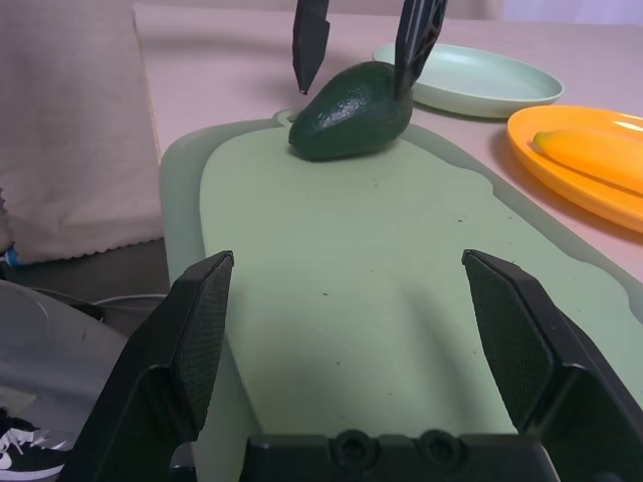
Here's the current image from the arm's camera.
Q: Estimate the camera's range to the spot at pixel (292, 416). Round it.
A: About 0.13 meters.
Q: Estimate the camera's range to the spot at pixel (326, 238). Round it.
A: About 0.21 meters.
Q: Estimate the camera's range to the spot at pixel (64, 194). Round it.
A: About 1.04 meters.
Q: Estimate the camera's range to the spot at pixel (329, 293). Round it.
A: About 0.18 meters.
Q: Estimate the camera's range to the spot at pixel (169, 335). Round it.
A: About 0.08 meters.
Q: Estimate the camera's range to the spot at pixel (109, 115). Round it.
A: About 1.00 meters.
